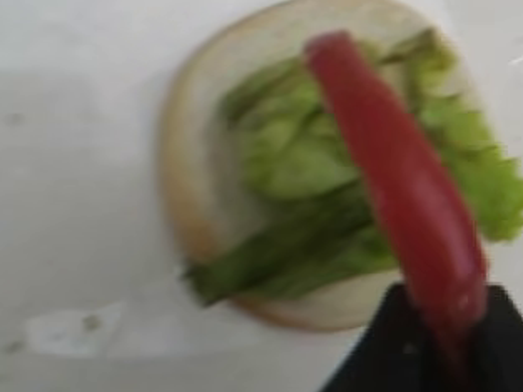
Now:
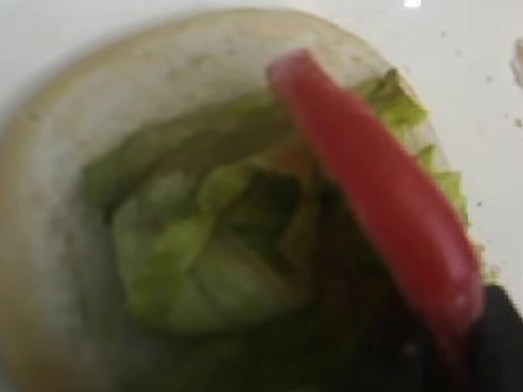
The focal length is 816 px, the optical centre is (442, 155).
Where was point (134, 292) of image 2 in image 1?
[251, 168]
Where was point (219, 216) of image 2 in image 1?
[302, 121]
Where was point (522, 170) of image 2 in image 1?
out of view
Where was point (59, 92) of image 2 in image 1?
[206, 49]
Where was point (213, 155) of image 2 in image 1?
[299, 84]
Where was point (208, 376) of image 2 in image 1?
[299, 225]
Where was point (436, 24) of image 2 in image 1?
out of view
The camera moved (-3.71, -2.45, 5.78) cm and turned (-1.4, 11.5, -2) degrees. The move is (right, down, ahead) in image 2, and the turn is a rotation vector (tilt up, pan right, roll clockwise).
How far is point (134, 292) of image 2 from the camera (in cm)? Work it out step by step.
In image 1: (251, 168)
Lens distortion: small
Corrected for the turn = (251, 168) rotated by (1.4, -11.5, 2) degrees = (67, 138)
Parallax in y = 138 − 292 = -154 px
Pixels from centre = 138 − 155 = -17 px
Depth = (focal length × move down − pixels from centre × move ahead) ÷ parallax = (816 × (-2.45) − (-17) × 5.78) ÷ (-154) = (-1999.2 − (-98.26)) ÷ (-154) = -1900.94 ÷ (-154) = 12.3 cm
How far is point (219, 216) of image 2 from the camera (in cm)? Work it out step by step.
In image 1: (302, 121)
Lens distortion: small
Corrected for the turn = (302, 121) rotated by (1.4, -11.5, 2) degrees = (126, 90)
Parallax in y = 90 − 216 = -126 px
Pixels from centre = 90 − 155 = -65 px
Depth = (focal length × move down − pixels from centre × move ahead) ÷ parallax = (816 × (-2.45) − (-65) × 5.78) ÷ (-126) = (-1999.2 − (-375.7)) ÷ (-126) = -1623.5 ÷ (-126) = 12.9 cm
